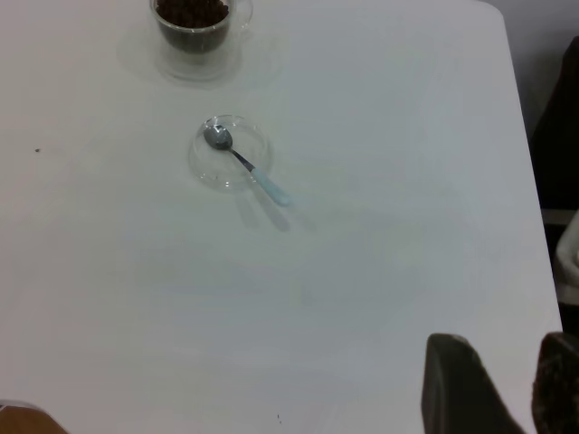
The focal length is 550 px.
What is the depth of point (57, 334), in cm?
46.3
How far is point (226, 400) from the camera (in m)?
0.447
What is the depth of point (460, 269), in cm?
52.5
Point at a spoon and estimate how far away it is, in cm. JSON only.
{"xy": [215, 135], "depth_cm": 57.5}
